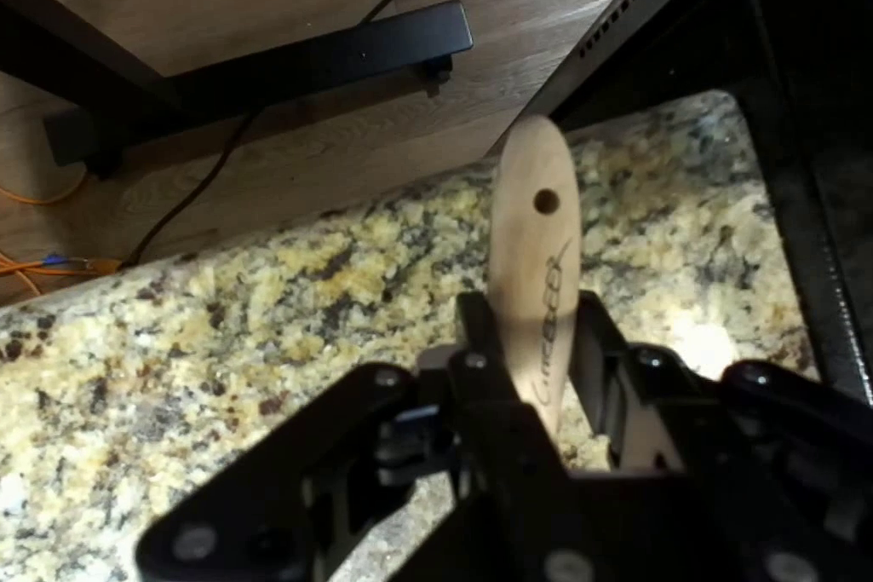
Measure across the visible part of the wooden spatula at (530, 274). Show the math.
Physical size ≈ 2.2 cm
Opposite edges: (488, 273), (579, 277)
Size in the image = √((579 - 488)² + (277 - 273)²) = 91 px
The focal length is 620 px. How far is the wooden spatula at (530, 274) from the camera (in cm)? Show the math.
Distance from the camera = focal length × physical size / size in the image = 620 × 2.2 / 91 = 15.0 cm
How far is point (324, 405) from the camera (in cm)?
11.2
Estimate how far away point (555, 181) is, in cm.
14.9
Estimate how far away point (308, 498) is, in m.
0.092
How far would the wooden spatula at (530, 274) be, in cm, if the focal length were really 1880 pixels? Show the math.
Distance from the camera = focal length × physical size / size in the image = 1880 × 2.2 / 91 = 45.5 cm
